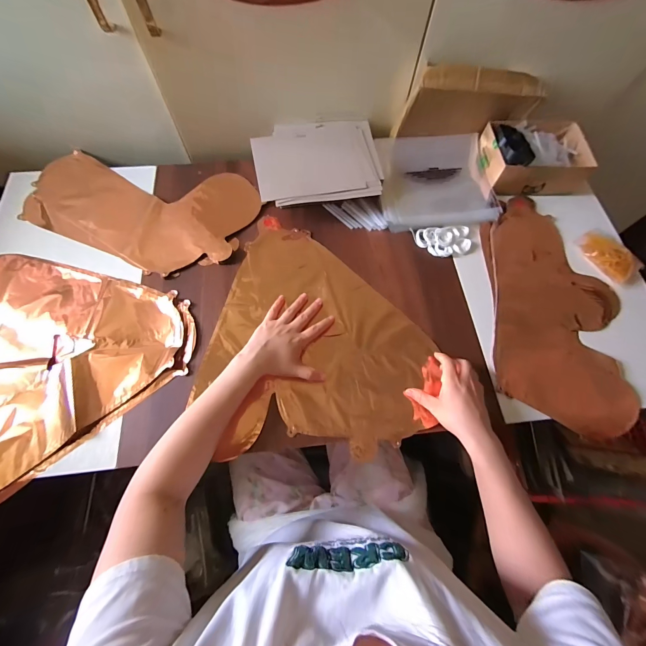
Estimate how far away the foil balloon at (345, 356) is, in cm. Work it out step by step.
Edge pixels: (206, 349), (438, 349)
Physical span ~ 38.1 cm
Span in pixels = 438 - 206 = 232 px
Focal length ~ 310 px
Distance = focal length * physical span / span in pixels = 310 * 38.1 / 232 = 50.9 cm
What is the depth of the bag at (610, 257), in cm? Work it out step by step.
Edge pixels: (585, 233), (634, 279)
Physical span ~ 12.4 cm
Span in pixels = sqrt((634 - 585)**2 + (279 - 233)**2) = 67 px
Distance = focal length * physical span / span in pixels = 310 * 12.4 / 67 = 57.4 cm
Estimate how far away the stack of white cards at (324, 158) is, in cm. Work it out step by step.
Edge pixels: (254, 167), (377, 154)
Physical span ~ 23.8 cm
Span in pixels = sqrt((377 - 254)**2 + (167 - 154)**2) = 124 px
Distance = focal length * physical span / span in pixels = 310 * 23.8 / 124 = 59.5 cm
